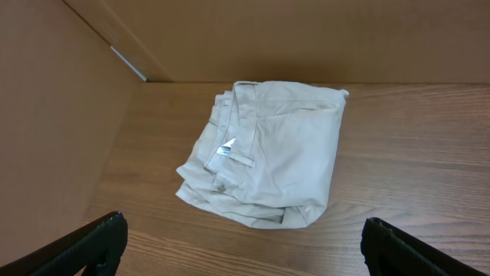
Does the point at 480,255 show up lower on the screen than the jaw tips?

Yes.

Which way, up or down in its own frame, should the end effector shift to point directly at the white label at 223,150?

Down.

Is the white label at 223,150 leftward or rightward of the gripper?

left

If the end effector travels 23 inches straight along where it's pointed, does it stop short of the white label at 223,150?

No.

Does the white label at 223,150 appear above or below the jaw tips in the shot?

Above.

